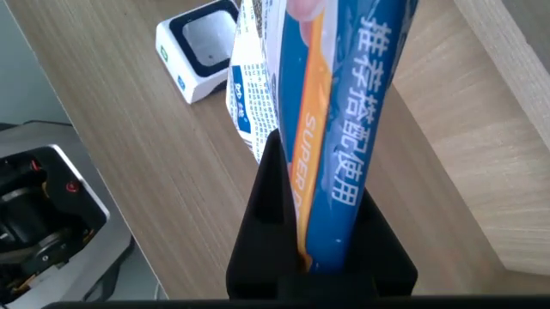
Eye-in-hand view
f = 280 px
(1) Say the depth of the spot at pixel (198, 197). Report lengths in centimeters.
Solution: 36.4 cm
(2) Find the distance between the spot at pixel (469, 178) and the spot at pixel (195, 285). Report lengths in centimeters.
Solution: 45.6 cm
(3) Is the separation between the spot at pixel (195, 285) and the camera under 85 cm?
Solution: Yes
